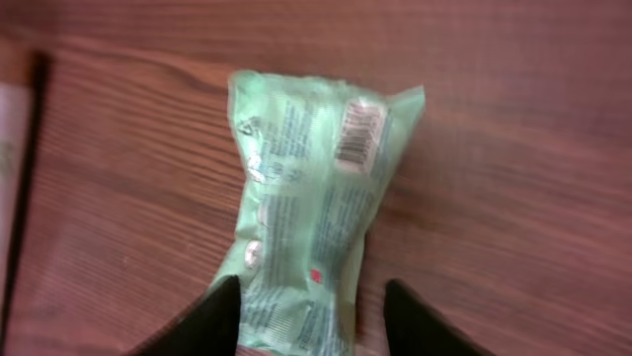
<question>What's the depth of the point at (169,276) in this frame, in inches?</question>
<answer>around 6.9in</answer>
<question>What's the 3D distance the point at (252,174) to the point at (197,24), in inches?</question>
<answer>around 4.0in</answer>
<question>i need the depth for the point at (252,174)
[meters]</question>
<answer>around 0.122m</answer>
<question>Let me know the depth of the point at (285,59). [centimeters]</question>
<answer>around 15.7cm</answer>
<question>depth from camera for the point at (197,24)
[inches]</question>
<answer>around 6.7in</answer>
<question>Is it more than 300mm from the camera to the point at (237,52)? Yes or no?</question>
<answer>no</answer>
